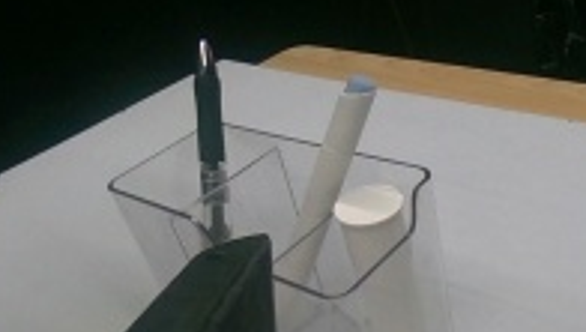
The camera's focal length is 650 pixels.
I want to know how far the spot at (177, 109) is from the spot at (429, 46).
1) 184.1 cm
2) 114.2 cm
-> 2) 114.2 cm
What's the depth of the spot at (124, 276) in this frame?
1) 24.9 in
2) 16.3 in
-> 2) 16.3 in
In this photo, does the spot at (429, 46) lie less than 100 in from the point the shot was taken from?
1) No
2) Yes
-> 2) Yes
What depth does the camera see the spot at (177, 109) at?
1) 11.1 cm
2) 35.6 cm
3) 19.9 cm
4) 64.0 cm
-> 4) 64.0 cm
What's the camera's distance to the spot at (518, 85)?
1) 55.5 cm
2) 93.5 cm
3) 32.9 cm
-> 1) 55.5 cm
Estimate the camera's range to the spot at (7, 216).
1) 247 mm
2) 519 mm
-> 2) 519 mm
